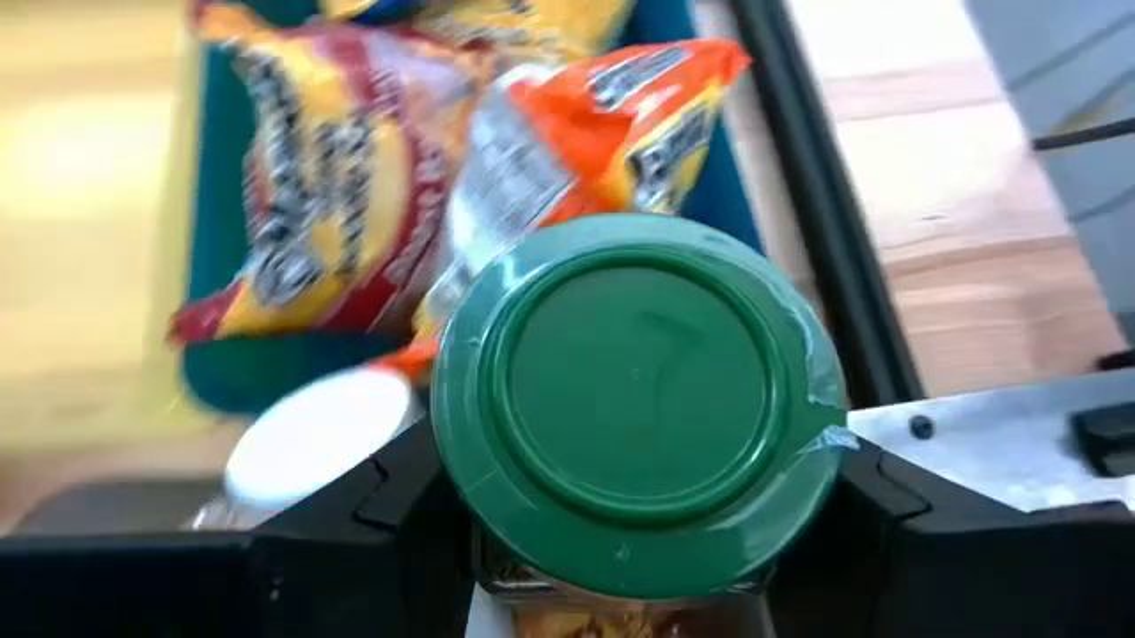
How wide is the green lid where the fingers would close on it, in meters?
0.046 m
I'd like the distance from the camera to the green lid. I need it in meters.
0.064 m
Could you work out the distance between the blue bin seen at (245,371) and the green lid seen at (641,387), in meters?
0.162 m
